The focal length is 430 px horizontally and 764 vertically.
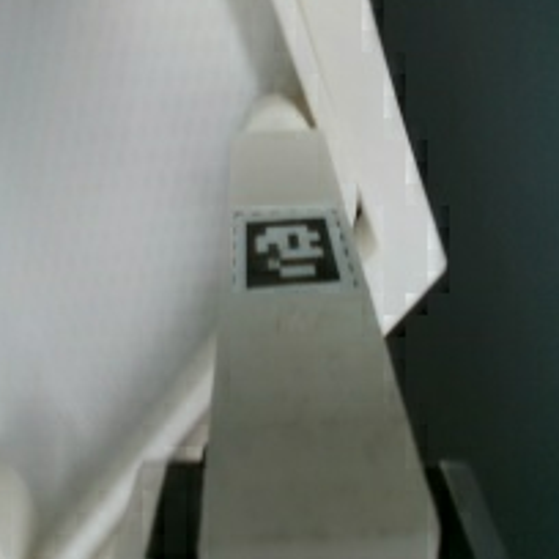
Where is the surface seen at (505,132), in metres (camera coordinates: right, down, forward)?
(0.101, -0.037, 0.194)

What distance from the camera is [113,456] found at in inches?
8.07

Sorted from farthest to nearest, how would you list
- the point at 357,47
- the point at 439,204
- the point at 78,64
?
the point at 439,204
the point at 78,64
the point at 357,47

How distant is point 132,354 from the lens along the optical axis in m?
0.201

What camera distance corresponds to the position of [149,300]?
197mm

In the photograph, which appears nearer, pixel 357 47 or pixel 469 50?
pixel 357 47

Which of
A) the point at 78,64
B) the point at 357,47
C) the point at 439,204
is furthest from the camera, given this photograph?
the point at 439,204

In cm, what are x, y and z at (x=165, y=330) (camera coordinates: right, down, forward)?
(-5.3, 1.3, 20.0)

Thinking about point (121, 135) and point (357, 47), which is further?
point (121, 135)

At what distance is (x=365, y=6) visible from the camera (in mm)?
152

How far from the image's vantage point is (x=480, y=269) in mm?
205

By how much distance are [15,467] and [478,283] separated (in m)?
0.227

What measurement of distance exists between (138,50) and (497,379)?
0.189 meters

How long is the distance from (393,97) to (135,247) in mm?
115

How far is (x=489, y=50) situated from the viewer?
0.611 ft

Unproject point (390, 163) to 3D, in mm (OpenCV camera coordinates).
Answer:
(42, -25, 164)

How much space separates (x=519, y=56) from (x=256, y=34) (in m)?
0.114

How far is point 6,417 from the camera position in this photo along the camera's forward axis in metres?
0.204

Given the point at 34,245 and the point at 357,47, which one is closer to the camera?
the point at 357,47

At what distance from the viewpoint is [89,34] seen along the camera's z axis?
175 mm

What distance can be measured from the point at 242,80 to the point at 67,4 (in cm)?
7.1

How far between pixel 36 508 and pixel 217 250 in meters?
0.117

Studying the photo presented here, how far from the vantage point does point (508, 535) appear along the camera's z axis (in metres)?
0.235
